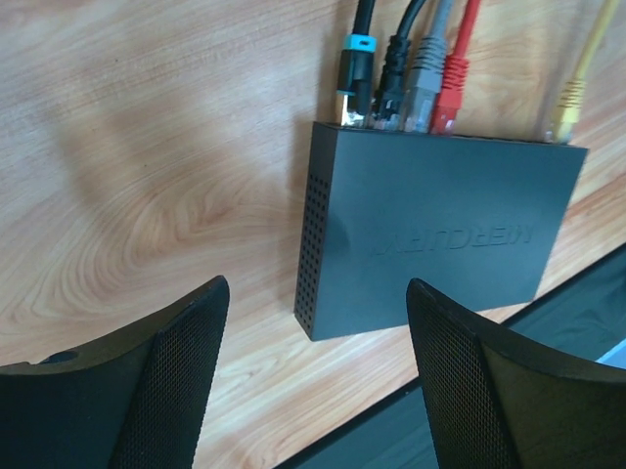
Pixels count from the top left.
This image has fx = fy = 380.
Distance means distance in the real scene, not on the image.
How far would I have to move to get from the point at (488, 202) to the point at (410, 409) in a straight line? Roughly is fine. Answer: 165mm
How far would I have to move to get from the point at (49, 254) to the point at (46, 79) in a straight line? Roughly is fine. Answer: 63mm
How far would I have to move to get from the point at (119, 310) to the point at (596, 255) in a straight line? Roughly is fine. Answer: 340mm
quick check: the point at (410, 409) or the point at (485, 139) closer to cam? Answer: the point at (485, 139)
Depth order question: does the point at (119, 310) come after the point at (596, 255) going away from the camera? True or false? Answer: false
